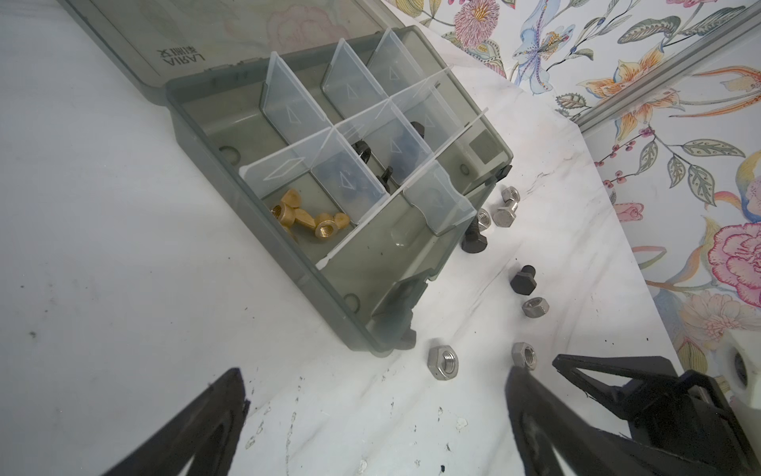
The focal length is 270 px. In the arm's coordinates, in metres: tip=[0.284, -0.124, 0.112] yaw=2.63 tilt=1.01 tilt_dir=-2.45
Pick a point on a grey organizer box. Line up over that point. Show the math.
Grey organizer box: pixel (270, 119)
Going straight down, the gripper lands at: (295, 377)
Gap right in the picture ~ -0.046 m
Gap up in the picture ~ 0.183 m
Picture right, in the arm's axes = (cos(yaw), sin(yaw)) = (cos(2.63), sin(2.63)) = (-0.872, 0.490)
Picture up, in the arm's axes = (-sin(yaw), cos(yaw)) = (-0.490, -0.872)
Move = gap right * picture right + gap up * picture up = -0.046 * (-0.872, 0.490) + 0.183 * (-0.490, -0.872) = (-0.050, -0.182) m
Goal = tip + move = (0.284, -0.124) + (-0.050, -0.182) = (0.234, -0.306) m
Distance to move = sqrt((-0.050)**2 + (-0.182)**2) = 0.189 m
Already lined up (within 0.02 m)? 0.189 >= 0.02, so no
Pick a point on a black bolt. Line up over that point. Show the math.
Black bolt: pixel (524, 285)
Going straight down, the gripper lands at: (295, 377)
Gap right in the picture ~ 0.252 m
Gap up in the picture ~ 0.086 m
Picture right, in the arm's axes = (cos(yaw), sin(yaw)) = (cos(2.63), sin(2.63)) = (-0.872, 0.490)
Picture up, in the arm's axes = (-sin(yaw), cos(yaw)) = (-0.490, -0.872)
Move = gap right * picture right + gap up * picture up = 0.252 * (-0.872, 0.490) + 0.086 * (-0.490, -0.872) = (-0.262, 0.048) m
Goal = tip + move = (0.284, -0.124) + (-0.262, 0.048) = (0.022, -0.076) m
Distance to move = sqrt((-0.262)**2 + 0.048**2) = 0.266 m
Already lined up (within 0.02 m)? 0.266 >= 0.02, so no
